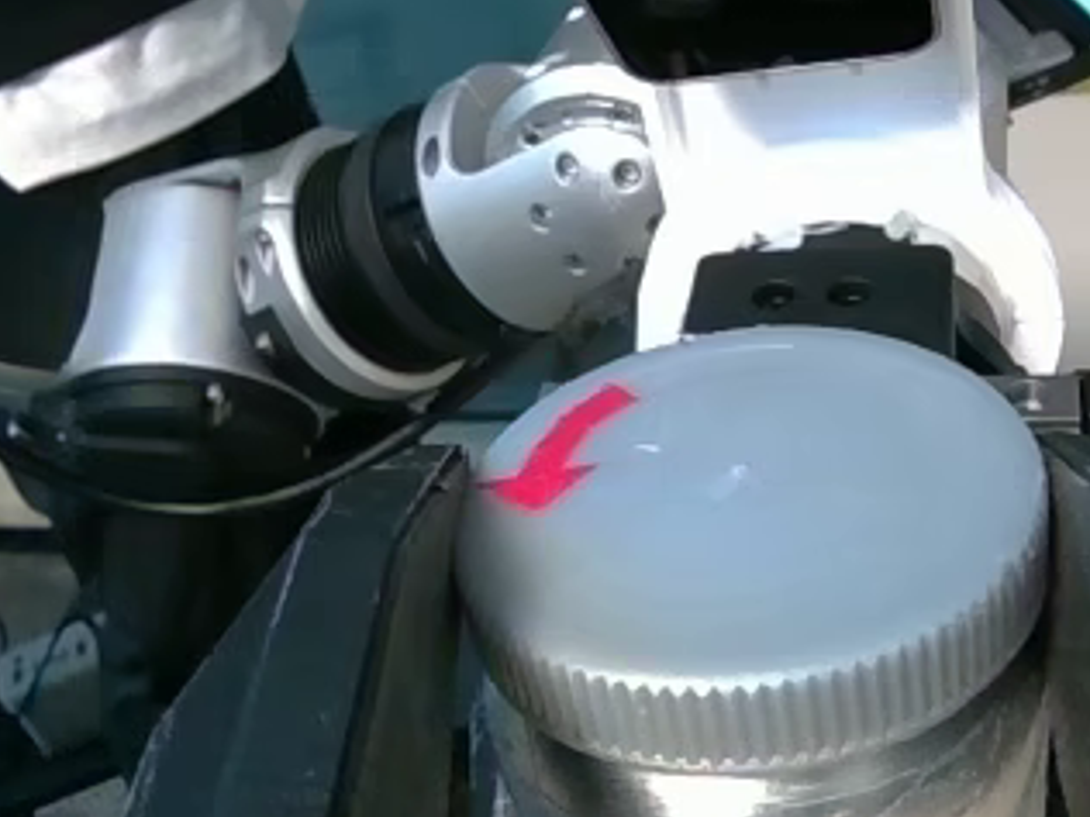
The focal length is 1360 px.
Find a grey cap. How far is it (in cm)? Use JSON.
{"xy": [750, 546], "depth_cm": 11.6}
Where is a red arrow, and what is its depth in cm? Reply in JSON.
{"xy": [543, 477], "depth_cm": 12.9}
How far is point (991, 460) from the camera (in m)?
0.123
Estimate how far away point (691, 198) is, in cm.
21.3
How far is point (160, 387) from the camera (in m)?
0.319
